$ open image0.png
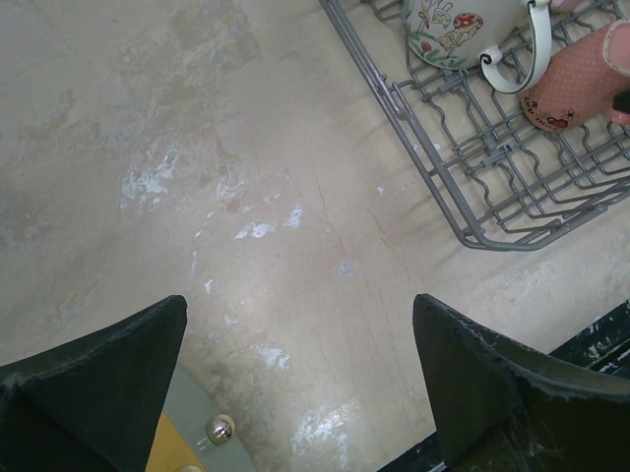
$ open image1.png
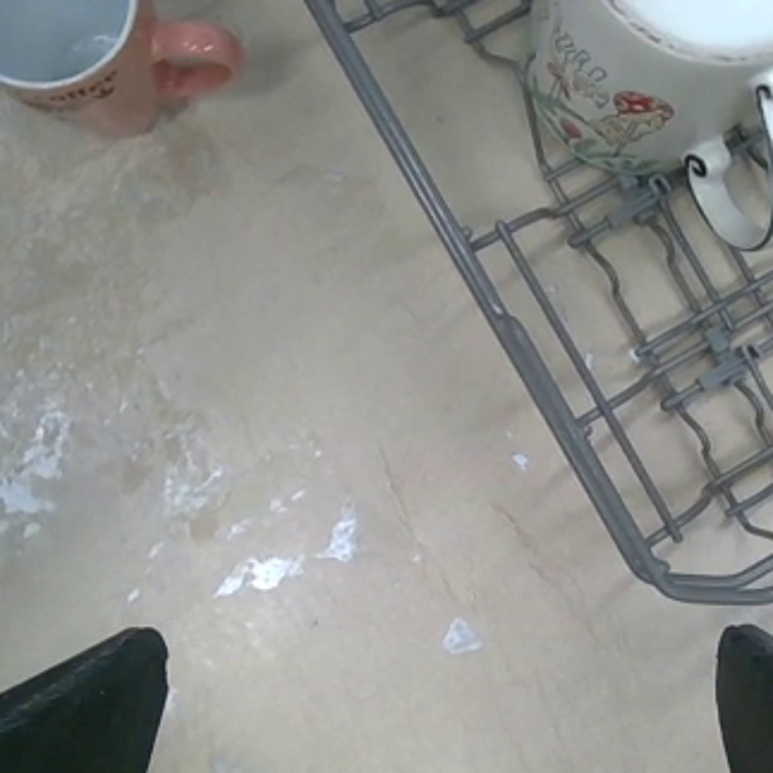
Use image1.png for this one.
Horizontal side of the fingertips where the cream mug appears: right
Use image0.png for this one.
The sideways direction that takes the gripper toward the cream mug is right.
